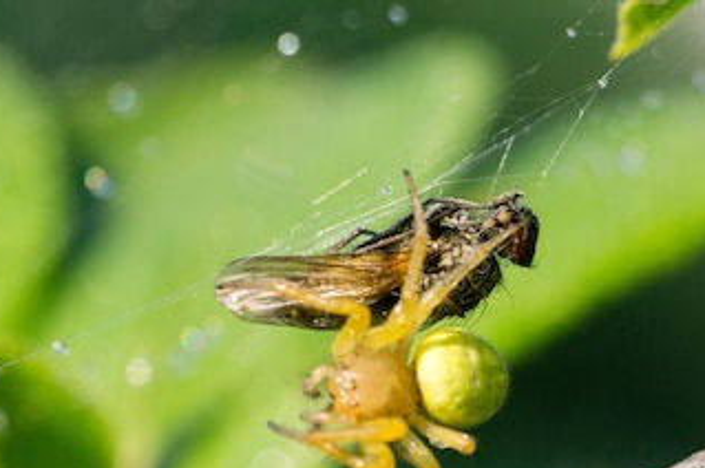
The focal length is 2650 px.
Input: How far off is the yellow spider from whoever took this picture?
[A] 4.5cm
[B] 8.4cm
Output: [B] 8.4cm
